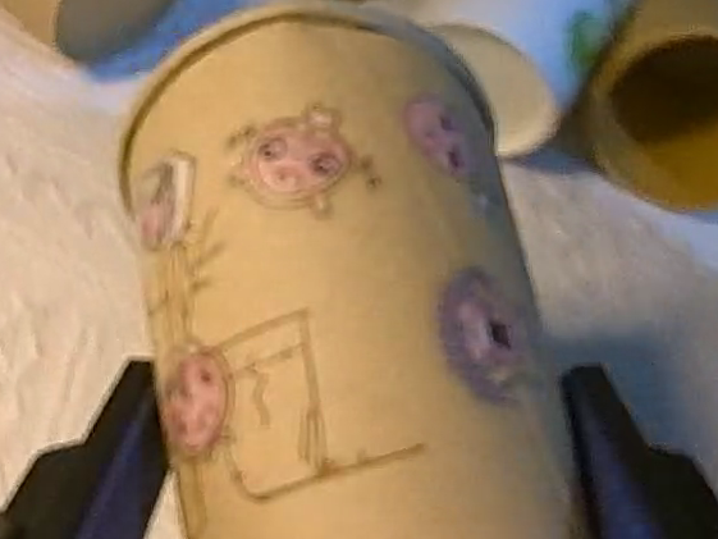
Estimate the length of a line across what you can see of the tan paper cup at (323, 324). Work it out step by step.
Real span ≈ 5.6 cm
Opposite edges: (155, 358), (529, 283)
Span in pixels = √((529 - 155)² + (358 - 283)²) = 381 px
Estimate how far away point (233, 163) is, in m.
0.112
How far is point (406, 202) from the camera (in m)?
0.109
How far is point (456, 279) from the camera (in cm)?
10.5
